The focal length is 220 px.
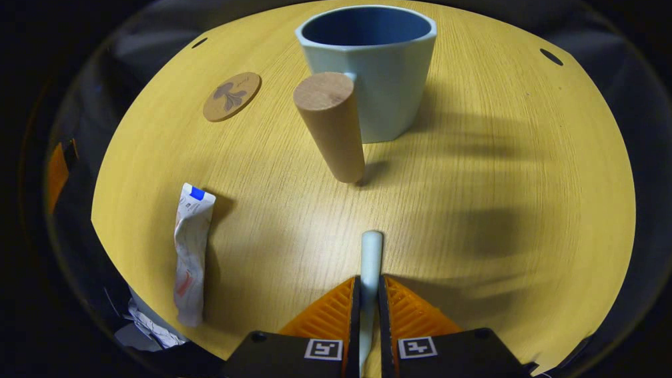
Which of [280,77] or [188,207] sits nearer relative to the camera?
[188,207]

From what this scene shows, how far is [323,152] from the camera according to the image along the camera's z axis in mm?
90

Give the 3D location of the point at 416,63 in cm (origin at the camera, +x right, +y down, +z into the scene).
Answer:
(3.3, -6.5, 7.5)

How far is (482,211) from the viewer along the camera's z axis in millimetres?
117

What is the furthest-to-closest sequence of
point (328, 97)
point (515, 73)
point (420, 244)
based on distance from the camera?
point (515, 73) > point (420, 244) > point (328, 97)

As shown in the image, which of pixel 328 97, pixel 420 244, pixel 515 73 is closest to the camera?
pixel 328 97

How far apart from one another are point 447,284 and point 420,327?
0.168ft

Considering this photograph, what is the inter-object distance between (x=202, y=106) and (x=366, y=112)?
0.209 metres

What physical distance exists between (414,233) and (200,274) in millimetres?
166

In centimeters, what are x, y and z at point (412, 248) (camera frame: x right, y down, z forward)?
(4.7, 4.2, 12.1)

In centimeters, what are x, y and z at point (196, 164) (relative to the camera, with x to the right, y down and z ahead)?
(-13.6, -2.7, 17.3)

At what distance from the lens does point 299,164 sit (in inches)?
5.94

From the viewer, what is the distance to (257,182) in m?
0.153

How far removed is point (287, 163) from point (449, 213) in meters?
0.119

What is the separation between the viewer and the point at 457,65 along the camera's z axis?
154 mm

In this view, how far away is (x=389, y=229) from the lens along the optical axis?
127mm

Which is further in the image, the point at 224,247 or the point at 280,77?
the point at 280,77

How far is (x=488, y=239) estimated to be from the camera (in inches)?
4.39

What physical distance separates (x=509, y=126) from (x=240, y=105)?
9.64 inches

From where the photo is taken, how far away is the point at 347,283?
11.6 cm

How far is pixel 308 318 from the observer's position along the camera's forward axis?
87mm

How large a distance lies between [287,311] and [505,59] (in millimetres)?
367
